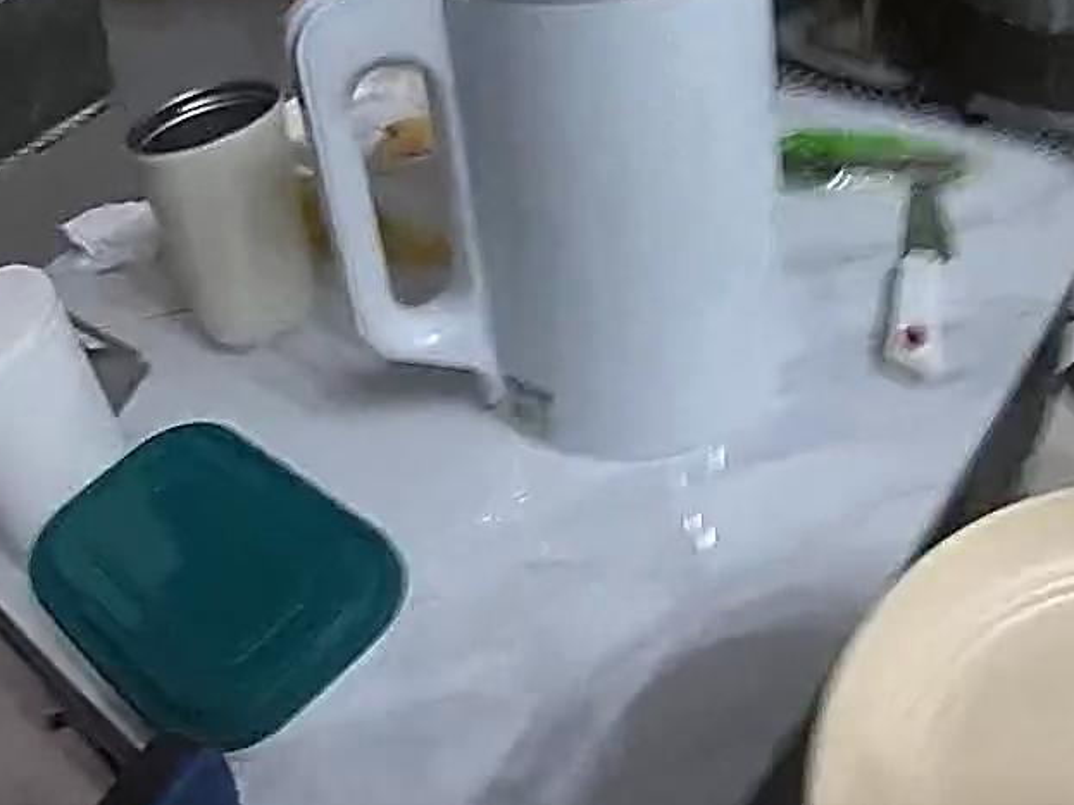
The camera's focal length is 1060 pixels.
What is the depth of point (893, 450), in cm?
45.7
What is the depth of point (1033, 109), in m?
1.470
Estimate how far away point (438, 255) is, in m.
0.573
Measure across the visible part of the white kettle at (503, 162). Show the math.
Physical size ≈ 17.9 cm
Opposite edges: (318, 163), (777, 161)
Size in pixels = √((777 - 318)² + (163 - 161)²) = 459 px
